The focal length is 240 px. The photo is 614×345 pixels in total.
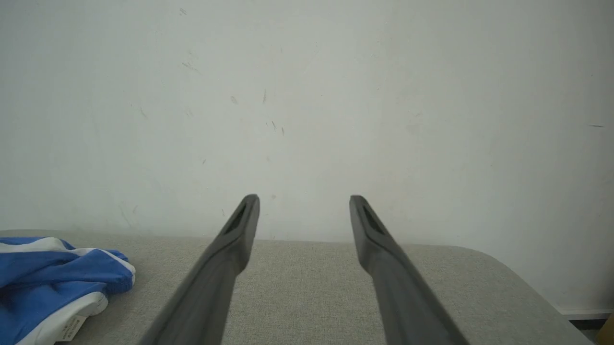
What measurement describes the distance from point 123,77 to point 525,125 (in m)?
0.811

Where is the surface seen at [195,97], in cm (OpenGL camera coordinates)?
(-22.1, 15.0, -47.0)

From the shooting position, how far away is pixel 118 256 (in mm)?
321

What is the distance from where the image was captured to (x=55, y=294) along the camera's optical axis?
0.232m

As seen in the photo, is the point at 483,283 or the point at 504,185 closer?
the point at 483,283

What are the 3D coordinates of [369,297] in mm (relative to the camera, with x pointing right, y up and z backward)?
(84, -166, -306)

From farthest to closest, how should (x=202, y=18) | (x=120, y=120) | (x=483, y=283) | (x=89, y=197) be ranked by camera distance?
(x=89, y=197) → (x=120, y=120) → (x=202, y=18) → (x=483, y=283)

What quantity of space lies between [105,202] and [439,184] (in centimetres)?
79.7

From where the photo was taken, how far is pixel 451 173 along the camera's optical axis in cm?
49.7

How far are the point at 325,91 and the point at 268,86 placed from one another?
0.111 metres

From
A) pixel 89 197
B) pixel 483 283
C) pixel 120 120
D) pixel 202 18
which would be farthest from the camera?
pixel 89 197

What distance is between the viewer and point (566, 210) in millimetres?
503

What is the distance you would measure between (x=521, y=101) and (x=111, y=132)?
33.36 inches

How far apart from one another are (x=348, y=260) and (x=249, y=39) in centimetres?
43.2

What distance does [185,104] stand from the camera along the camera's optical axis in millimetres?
475

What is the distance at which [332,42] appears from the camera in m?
0.424

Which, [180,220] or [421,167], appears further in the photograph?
[180,220]

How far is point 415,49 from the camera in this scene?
1.376ft

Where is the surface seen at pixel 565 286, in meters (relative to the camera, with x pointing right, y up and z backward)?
(0.679, -0.300, -0.571)

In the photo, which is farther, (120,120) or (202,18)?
(120,120)

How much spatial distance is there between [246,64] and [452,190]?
1.646ft

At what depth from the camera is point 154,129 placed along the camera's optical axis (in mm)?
498

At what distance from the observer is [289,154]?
19.78 inches
